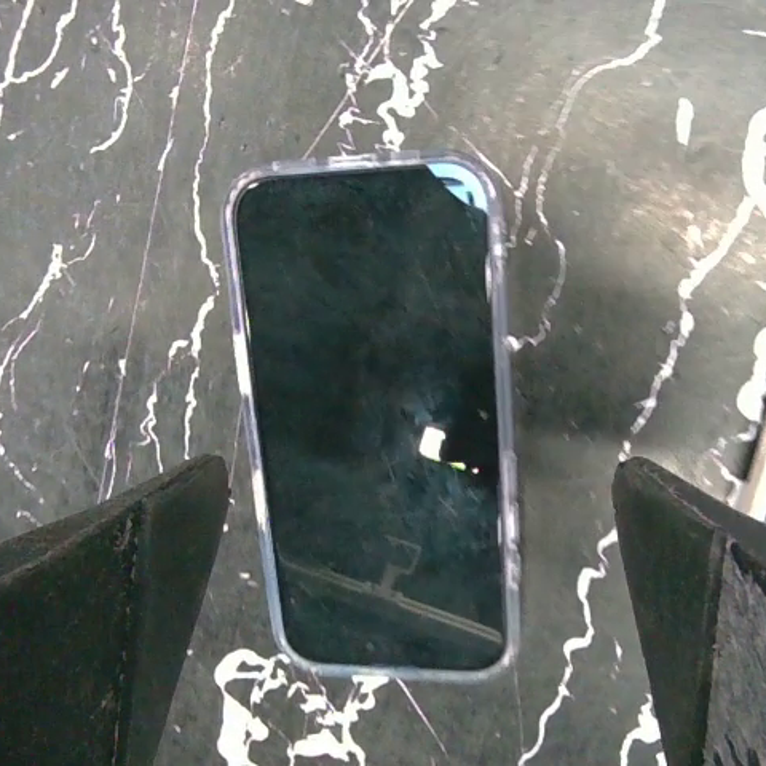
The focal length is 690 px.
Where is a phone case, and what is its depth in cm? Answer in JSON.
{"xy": [458, 166], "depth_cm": 17.9}
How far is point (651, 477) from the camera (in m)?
0.128
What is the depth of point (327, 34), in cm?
17.8
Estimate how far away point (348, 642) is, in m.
0.213
